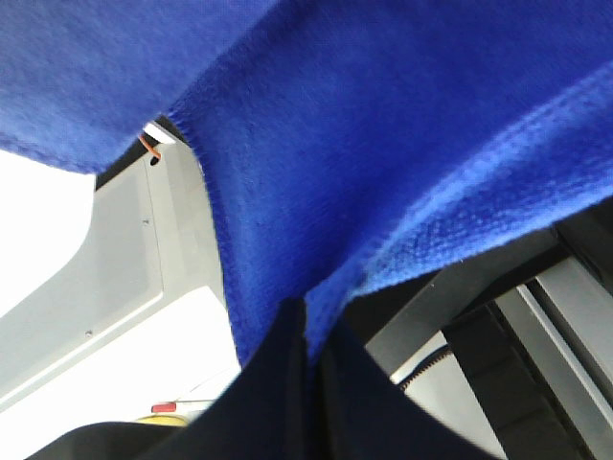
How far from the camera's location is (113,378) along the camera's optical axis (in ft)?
2.653

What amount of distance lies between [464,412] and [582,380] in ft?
0.282

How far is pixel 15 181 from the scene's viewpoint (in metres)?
0.115

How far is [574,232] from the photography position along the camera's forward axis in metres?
0.228

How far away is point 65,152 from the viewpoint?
112 mm

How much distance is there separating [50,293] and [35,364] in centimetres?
12.4

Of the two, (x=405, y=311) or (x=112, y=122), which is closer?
(x=112, y=122)

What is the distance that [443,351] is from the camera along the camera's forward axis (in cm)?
35.8

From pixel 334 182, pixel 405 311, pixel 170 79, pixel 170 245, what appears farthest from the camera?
pixel 170 245

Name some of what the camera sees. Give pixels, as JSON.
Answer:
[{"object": "towel", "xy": [383, 153]}]

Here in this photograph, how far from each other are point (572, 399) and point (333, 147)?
0.307 m

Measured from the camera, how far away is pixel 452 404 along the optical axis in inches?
14.44

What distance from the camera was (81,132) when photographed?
10.9 centimetres

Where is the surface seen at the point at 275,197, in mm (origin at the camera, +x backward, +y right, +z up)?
(-137, -8, 3)

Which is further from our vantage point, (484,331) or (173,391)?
(173,391)

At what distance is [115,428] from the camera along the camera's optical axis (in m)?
0.215

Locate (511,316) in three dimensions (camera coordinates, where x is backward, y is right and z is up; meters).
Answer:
(-0.378, 0.165, -0.085)
